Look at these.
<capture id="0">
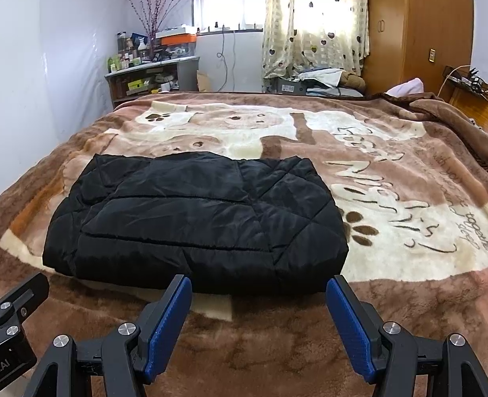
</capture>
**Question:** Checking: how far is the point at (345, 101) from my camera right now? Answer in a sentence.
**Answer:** Judging by eye, the point at (345, 101) is 46.5 inches from the camera.

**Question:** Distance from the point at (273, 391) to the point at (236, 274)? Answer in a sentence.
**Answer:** Taking depth into account, the point at (236, 274) and the point at (273, 391) are 6.0 inches apart.

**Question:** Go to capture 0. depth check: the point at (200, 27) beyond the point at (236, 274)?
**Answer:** Yes

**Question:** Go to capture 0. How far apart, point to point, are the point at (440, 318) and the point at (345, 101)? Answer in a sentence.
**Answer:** A straight line from the point at (440, 318) to the point at (345, 101) would be 47.2 inches long.

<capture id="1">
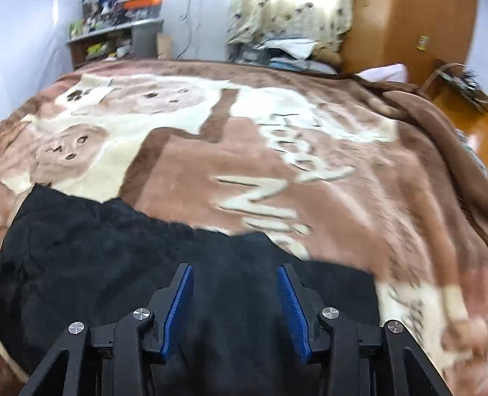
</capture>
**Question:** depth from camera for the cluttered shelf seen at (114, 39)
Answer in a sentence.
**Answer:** The camera sees the cluttered shelf seen at (114, 39) at a depth of 50.7 inches.

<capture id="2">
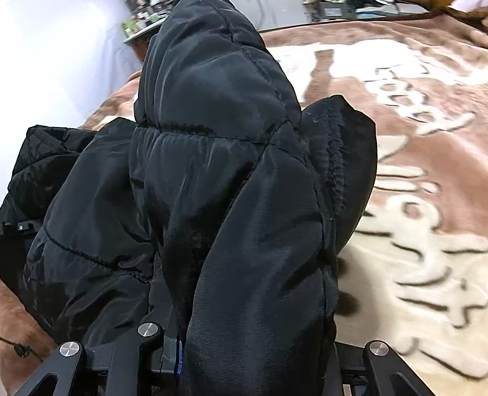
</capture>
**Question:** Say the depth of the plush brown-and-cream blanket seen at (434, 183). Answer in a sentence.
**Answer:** The plush brown-and-cream blanket seen at (434, 183) sits 11.5 inches from the camera.

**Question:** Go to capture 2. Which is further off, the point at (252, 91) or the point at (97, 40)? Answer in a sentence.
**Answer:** Of the point at (252, 91) and the point at (97, 40), the camera is farther from the point at (97, 40).

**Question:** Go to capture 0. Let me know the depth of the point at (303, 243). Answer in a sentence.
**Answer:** In camera coordinates, the point at (303, 243) has a depth of 12.0 inches.

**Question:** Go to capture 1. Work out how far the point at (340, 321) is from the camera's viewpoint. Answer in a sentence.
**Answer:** The estimated depth of the point at (340, 321) from the camera is 2.7 inches.

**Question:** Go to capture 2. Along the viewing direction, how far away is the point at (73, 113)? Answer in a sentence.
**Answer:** Relative to the camera, the point at (73, 113) sits at a depth of 55.6 inches.

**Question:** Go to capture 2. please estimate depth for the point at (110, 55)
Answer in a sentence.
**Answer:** The point at (110, 55) has a depth from the camera of 61.9 inches.

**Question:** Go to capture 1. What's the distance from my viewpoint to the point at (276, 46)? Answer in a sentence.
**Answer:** From the lens, the point at (276, 46) is about 51.8 inches away.

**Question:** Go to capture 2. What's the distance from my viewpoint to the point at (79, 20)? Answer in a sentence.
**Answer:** The depth of the point at (79, 20) is 50.1 inches.

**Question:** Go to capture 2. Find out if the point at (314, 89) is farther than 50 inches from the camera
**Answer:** No

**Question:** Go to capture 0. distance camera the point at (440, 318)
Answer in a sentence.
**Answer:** The distance from the camera to the point at (440, 318) is 9.9 inches.

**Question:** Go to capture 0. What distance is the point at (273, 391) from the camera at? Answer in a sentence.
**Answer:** The point at (273, 391) is at a depth of 8.4 inches.

